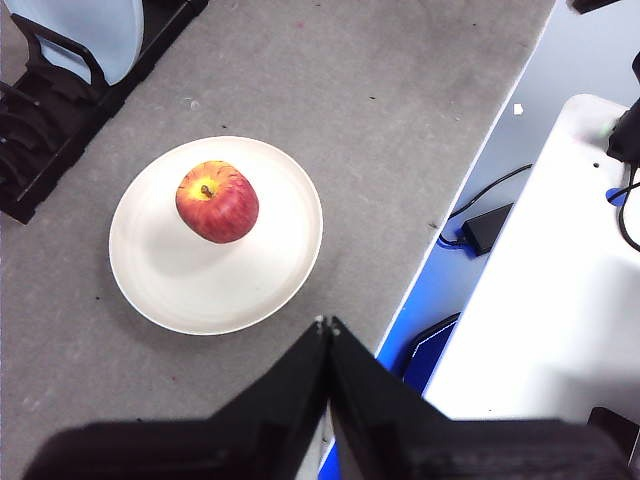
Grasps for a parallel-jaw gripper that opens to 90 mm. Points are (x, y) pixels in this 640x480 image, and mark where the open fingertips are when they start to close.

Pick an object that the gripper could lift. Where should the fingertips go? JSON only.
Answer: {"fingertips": [[178, 224], [253, 179]]}

